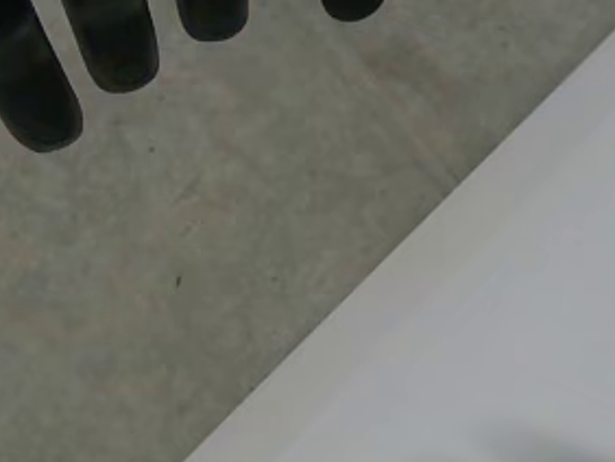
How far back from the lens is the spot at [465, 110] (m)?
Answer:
Approximately 0.695 meters.
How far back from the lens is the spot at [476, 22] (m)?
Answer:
Approximately 0.696 meters.
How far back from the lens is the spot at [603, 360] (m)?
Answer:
Approximately 0.314 meters.
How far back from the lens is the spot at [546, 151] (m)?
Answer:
Approximately 0.584 meters.
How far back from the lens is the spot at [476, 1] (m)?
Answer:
Approximately 0.696 meters.
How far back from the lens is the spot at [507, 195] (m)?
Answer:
Approximately 0.573 meters.
